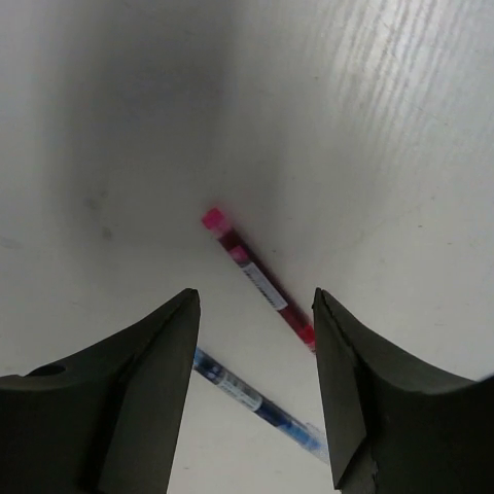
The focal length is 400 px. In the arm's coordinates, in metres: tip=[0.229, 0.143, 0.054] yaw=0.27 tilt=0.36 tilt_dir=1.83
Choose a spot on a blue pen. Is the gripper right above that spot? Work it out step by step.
Blue pen: at (307, 436)
Going straight down, the gripper lands at: (258, 239)
Offset right in the picture ≈ 0.031 m
Offset up in the picture ≈ -0.146 m
Picture right, in the arm's axes = (cos(yaw), sin(yaw)) = (cos(0.27), sin(0.27)) = (0.964, 0.267)
Picture up, in the arm's axes = (-sin(yaw), cos(yaw)) = (-0.267, 0.964)
Move = offset right · picture right + offset up · picture up = 0.031 · (0.964, 0.267) + (-0.146) · (-0.267, 0.964) = (0.069, -0.132) m
New position = tip + move = (0.229, 0.143) + (0.069, -0.132) = (0.298, 0.011) m
Length of the move = √(0.069² + (-0.132)²) = 0.149 m
Lined up (within 0.02 m)? 0.149 ≥ 0.02, so no
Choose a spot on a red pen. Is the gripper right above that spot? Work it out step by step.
Red pen: at (215, 221)
Going straight down, the gripper lands at: (258, 239)
Offset right in the picture ≈ -0.019 m
Offset up in the picture ≈ 0.009 m
Picture right, in the arm's axes = (cos(yaw), sin(yaw)) = (cos(0.27), sin(0.27)) = (0.964, 0.267)
Picture up, in the arm's axes = (-sin(yaw), cos(yaw)) = (-0.267, 0.964)
Move = offset right · picture right + offset up · picture up = -0.019 · (0.964, 0.267) + 0.009 · (-0.267, 0.964) = (-0.021, 0.004) m
New position = tip + move = (0.229, 0.143) + (-0.021, 0.004) = (0.208, 0.147) m
Length of the move = √((-0.021)² + 0.004²) = 0.021 m
Lined up (within 0.02 m)? 0.021 ≥ 0.02, so no
